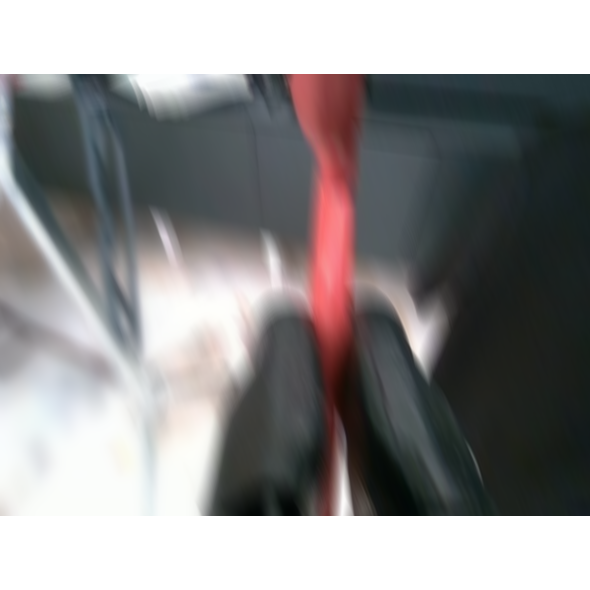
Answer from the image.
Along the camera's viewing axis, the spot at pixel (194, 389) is 787 mm out.
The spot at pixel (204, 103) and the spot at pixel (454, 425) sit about 879 mm from each other.
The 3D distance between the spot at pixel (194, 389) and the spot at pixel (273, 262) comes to 494 mm.
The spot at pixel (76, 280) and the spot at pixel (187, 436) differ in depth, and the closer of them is the spot at pixel (76, 280).
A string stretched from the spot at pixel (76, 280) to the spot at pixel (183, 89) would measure 555 mm.
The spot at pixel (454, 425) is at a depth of 60 mm.
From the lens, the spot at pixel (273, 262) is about 1157 mm away.
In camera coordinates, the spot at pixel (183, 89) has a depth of 785 mm.
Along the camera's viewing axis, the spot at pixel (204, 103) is 797 mm out.
